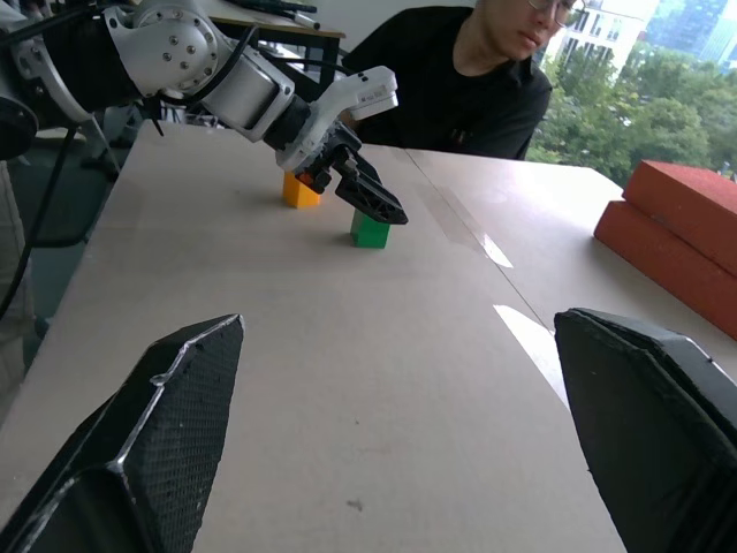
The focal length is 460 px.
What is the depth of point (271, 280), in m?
0.386
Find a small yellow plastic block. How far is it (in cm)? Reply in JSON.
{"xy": [297, 195], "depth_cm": 49.7}
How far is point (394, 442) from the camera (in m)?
0.273
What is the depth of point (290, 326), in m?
0.342
